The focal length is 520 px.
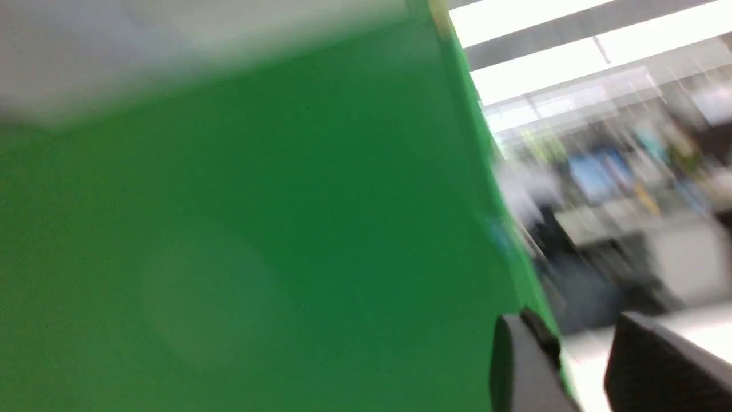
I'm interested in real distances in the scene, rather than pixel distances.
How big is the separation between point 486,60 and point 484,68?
46 millimetres

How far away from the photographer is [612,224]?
2.48 meters

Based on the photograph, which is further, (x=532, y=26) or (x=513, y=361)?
(x=532, y=26)

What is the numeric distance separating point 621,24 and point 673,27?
0.28 meters

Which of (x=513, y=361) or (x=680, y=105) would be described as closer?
(x=513, y=361)

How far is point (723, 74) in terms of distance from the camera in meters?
2.76

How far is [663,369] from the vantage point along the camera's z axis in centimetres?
10.2

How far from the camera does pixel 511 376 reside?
9.2cm

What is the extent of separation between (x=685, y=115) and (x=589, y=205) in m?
0.74

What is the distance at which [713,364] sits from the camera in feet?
0.31

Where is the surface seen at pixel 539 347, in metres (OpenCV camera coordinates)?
(0.034, 0.026, 0.101)

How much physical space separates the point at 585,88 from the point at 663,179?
2.247 ft

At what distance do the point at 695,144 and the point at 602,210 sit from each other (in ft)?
1.99

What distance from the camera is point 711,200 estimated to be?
2420 mm

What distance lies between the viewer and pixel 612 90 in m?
2.88

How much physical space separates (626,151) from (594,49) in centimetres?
64.7

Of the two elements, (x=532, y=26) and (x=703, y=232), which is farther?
(x=532, y=26)

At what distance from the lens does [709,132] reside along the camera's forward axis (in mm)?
2628

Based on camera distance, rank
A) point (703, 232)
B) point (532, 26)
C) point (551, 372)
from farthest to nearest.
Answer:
point (532, 26), point (703, 232), point (551, 372)

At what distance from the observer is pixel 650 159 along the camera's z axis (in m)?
2.63

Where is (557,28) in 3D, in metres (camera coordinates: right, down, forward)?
(1.084, -1.029, 2.937)

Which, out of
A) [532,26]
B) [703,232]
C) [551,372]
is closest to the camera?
[551,372]

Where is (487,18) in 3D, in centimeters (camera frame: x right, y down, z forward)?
(68.3, -107.7, 290.9)
